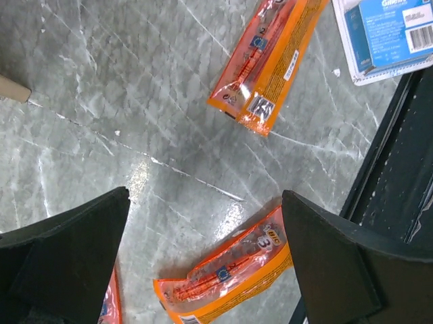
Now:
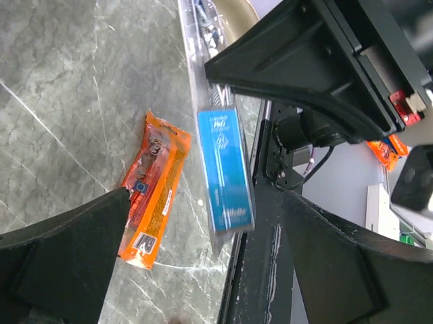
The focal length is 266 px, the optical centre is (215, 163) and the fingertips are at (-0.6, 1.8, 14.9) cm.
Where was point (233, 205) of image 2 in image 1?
out of view
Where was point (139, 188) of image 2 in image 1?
[256, 44]
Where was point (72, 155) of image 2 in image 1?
[190, 11]
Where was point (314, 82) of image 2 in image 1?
out of view
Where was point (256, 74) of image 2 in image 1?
out of view
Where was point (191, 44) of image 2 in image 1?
out of view
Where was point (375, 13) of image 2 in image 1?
out of view
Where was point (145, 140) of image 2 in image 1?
out of view
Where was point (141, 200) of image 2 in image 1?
[259, 58]
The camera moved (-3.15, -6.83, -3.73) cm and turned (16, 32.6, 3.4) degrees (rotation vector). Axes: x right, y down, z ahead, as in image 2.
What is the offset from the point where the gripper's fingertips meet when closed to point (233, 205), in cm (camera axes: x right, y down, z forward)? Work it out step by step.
Match in image 1: out of view, so can't triangulate
Depth: about 14.1 cm
Right of the camera = (x - centre x) * depth / focal length = (233 - 215) * 14.1 / 266 = 1.0 cm
Down from the camera = (y - centre y) * depth / focal length = (205 - 163) * 14.1 / 266 = 2.2 cm
From the fingertips = (right, down, depth) - fingertips = (1.0, 2.2, 14.1) - (-0.6, 1.8, 14.9) = (1.6, 0.4, -0.8) cm
Between the fingers? yes
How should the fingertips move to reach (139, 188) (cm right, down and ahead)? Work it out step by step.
Match in image 1: (256, 44)
Lens distortion: small
With the camera's turn undone = (256, 44) rotated by (-16, -32.6, -3.4) degrees = (94, 123)
Disparity in y = 123 - 188 = -65 px
Pixels from centre = 123 - 163 = -40 px
Depth = (focal length * move down - pixels from centre * move ahead) / disparity = (266 * (-6.83) - (-40) * (-3.73)) / (-65) = (-1816.78 - 149.2) / (-65) = -1965.98 / (-65) = 30.2 cm
Right of the camera: about -8.8 cm
Down from the camera: about 2.9 cm
From the fingertips = (right, down, depth) - fingertips = (-8.8, 2.9, 30.2) - (-0.6, 1.8, 14.9) = (-8.2, 1.1, 15.3) cm
Between the fingers? no
